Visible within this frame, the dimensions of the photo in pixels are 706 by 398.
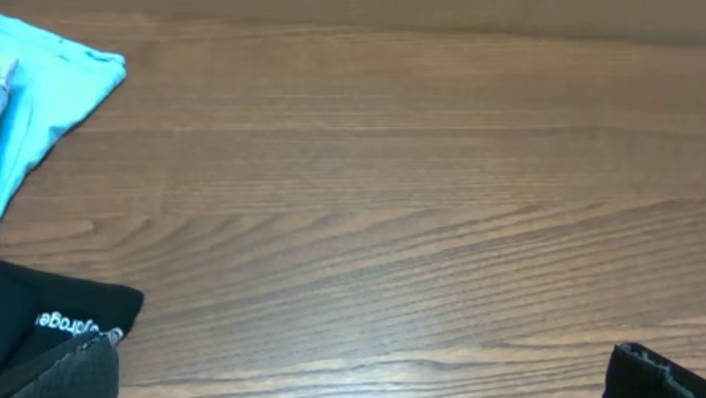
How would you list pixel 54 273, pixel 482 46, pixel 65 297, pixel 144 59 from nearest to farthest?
pixel 65 297
pixel 54 273
pixel 144 59
pixel 482 46

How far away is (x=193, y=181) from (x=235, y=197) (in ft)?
0.117

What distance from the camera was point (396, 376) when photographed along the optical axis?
35.3 centimetres

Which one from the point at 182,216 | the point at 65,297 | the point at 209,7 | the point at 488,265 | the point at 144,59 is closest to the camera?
the point at 65,297

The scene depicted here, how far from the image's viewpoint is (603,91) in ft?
1.951

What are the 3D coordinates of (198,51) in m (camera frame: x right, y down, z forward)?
(-0.152, -0.146, 0.505)

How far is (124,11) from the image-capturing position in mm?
518

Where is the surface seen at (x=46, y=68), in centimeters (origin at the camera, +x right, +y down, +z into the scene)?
(-26.6, -11.3, 44.5)

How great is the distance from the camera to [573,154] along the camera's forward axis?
52.0 centimetres

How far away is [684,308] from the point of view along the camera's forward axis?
1.411 ft

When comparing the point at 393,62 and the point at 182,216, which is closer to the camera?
the point at 182,216

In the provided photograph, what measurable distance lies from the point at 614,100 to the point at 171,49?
492 millimetres

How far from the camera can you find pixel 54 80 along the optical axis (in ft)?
1.441

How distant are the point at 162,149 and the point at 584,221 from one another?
14.87 inches

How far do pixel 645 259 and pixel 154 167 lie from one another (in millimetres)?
430

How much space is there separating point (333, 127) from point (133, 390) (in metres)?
0.268

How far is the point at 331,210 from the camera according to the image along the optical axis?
424 millimetres

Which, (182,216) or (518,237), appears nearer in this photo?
(182,216)

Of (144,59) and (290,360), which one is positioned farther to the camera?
(144,59)

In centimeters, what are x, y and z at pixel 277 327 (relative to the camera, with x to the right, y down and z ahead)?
(-5.1, 8.8, 35.8)

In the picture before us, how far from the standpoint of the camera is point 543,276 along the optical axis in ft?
1.388

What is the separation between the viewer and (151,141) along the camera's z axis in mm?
430

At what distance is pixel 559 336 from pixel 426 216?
5.47 inches
